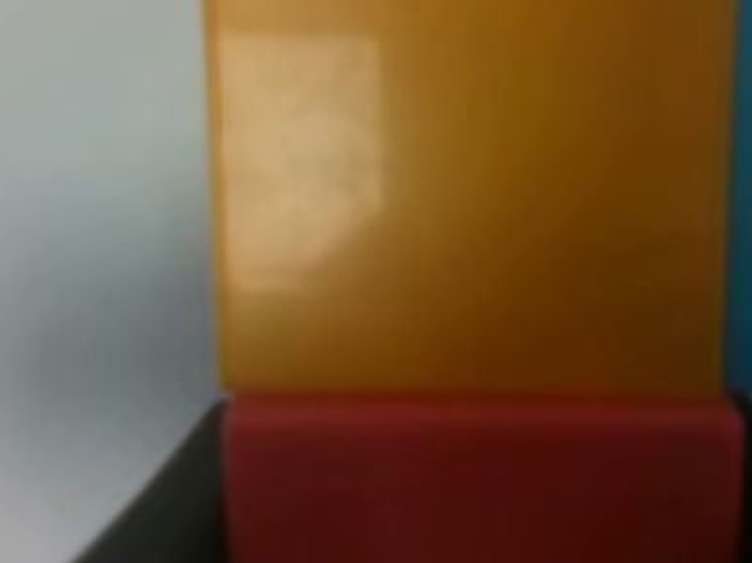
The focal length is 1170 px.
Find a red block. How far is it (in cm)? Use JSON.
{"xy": [483, 498], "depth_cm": 11.4}
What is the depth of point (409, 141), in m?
0.110
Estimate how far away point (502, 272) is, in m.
0.112
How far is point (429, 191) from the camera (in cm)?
11.0
